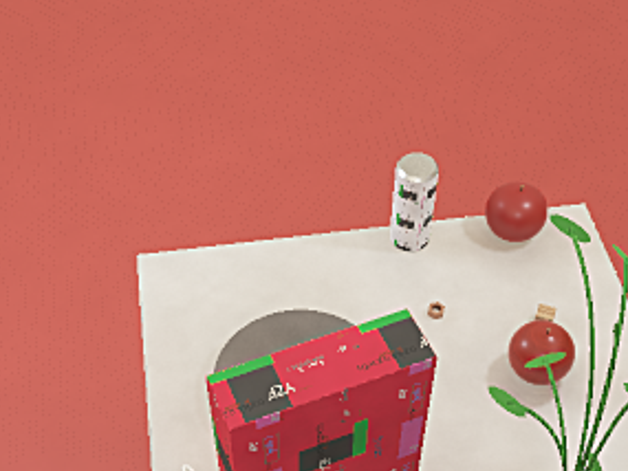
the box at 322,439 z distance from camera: 0.88 metres
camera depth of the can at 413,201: 1.27 metres
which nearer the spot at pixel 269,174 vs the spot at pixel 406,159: the spot at pixel 406,159
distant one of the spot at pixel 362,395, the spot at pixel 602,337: the spot at pixel 602,337
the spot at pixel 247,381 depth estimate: 0.84 metres
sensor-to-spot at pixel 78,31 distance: 2.73 metres
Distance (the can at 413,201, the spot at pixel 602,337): 0.29 metres
